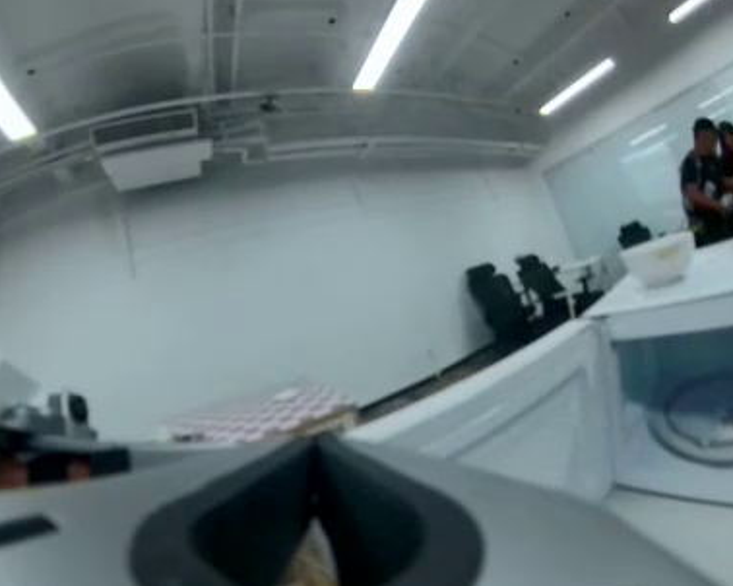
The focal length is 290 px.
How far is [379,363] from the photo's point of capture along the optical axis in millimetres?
3210

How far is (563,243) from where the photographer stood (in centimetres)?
499.4

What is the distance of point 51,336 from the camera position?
1853 mm

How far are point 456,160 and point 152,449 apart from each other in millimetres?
4976

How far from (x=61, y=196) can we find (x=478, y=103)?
232.33 inches

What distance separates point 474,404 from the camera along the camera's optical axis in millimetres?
241

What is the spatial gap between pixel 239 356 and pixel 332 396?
1.716m

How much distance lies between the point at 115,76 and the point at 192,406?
126.72 inches

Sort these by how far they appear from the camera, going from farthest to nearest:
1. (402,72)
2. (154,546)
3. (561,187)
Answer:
(561,187) → (402,72) → (154,546)

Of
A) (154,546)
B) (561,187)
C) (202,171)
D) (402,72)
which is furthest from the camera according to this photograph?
(561,187)

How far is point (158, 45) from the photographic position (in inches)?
63.29

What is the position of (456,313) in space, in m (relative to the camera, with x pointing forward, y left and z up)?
(3.732, -1.154, -0.257)

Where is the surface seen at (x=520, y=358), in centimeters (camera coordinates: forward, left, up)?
(29.7, -16.4, -6.8)

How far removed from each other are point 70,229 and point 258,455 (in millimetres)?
3691

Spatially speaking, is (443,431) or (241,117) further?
(241,117)

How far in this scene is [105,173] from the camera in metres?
2.309

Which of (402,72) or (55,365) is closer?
(55,365)

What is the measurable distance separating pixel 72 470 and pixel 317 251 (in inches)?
124.11

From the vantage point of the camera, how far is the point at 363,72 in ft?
6.696

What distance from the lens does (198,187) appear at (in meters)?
2.752

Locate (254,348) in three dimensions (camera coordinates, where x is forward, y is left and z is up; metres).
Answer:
(2.713, 1.092, -0.555)

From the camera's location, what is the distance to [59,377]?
5.998 feet

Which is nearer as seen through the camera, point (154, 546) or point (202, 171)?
point (154, 546)
